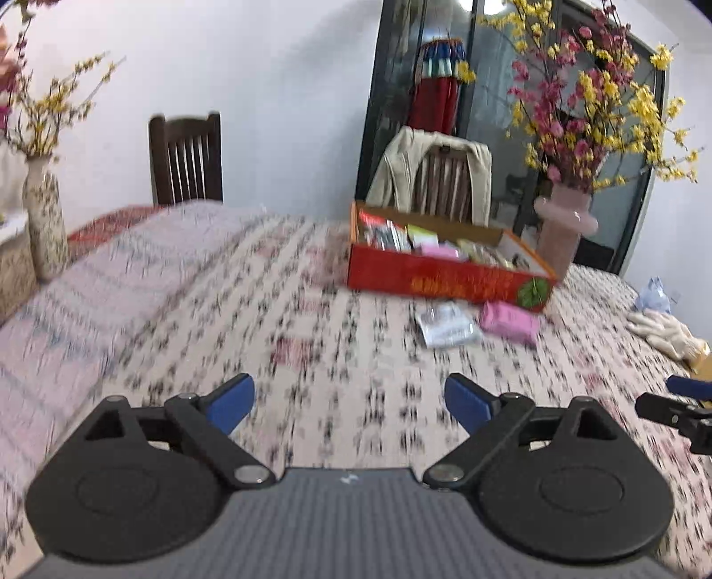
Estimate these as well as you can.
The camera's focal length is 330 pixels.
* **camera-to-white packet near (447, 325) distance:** 0.391m
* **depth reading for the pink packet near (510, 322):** 0.406m
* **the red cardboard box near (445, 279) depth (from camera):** 0.452m
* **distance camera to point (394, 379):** 0.321m
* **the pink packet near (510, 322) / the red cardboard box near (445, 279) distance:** 0.109m
